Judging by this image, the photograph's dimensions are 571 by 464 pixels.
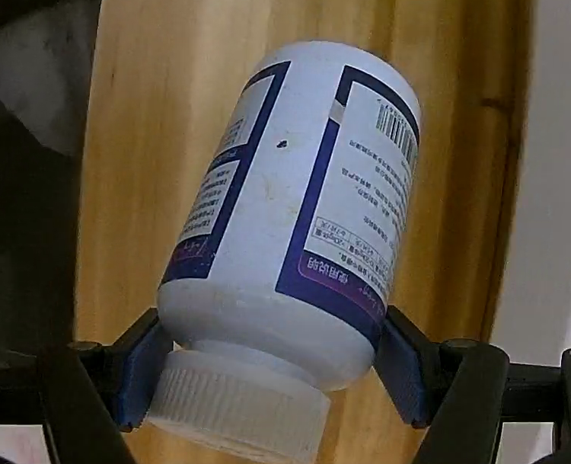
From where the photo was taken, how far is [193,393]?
0.337 feet

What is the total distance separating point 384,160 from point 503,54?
0.913 ft

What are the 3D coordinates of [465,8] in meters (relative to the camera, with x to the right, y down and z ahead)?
(0.118, -0.143, 0.333)

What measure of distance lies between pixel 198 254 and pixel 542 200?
0.387ft

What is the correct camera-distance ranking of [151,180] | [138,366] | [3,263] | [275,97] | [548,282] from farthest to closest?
[3,263] > [151,180] > [548,282] > [275,97] > [138,366]

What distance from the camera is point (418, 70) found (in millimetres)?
328

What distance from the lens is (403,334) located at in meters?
0.108

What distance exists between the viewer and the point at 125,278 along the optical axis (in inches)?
11.37

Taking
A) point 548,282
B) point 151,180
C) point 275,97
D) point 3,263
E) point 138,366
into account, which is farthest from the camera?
point 3,263

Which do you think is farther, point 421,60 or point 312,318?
point 421,60

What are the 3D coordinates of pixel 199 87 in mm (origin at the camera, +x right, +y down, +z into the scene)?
(-44, -74, 281)

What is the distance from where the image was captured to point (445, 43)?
1.089 feet

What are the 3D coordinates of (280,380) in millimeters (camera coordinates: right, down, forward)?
(-1, 28, 104)

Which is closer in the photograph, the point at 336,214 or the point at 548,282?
the point at 336,214

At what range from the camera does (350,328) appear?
0.107 meters

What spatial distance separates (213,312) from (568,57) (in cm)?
13.6

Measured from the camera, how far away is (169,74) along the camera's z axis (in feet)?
0.899

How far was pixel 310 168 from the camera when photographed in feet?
0.378

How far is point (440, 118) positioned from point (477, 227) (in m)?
0.081

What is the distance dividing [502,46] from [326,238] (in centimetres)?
30.4

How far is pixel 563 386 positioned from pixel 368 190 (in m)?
0.057

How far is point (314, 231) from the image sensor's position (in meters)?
0.109

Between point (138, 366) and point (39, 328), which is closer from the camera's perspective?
point (138, 366)
